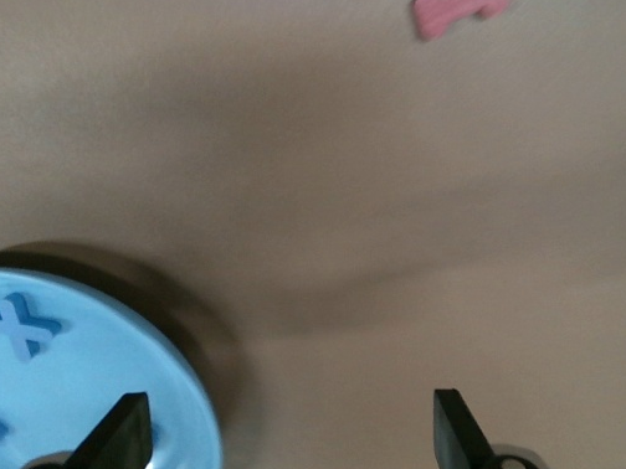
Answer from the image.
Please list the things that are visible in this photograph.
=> Blue plate, blue pieces, pink object, gripper fingers
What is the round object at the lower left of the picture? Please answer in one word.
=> Plate
Depth estimate for the plate at (112, 359), please. Reply in plain English.
=> It's 254 mm away.
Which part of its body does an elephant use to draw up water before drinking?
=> An elephant uses its trunk to draw up water before drinking.
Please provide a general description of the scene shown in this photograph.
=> The photograph shows a plain, brownish surface with soft shadows across it. A round, light blue object holding a darker blue piece is partly visible at the lower left, and part of a pink object appears at the top right. Two dark gripper fingers extend into view from the bottom edge.
If you measured straight from the point at (181, 325) to the plate at (112, 359) with a ruler, what would you get? Reply in plain English.
=> Around 43 mm, point to point.
Does the point at (491, 232) fall at a range of less than 330 mm from the camera? Yes or no?
=> Yes
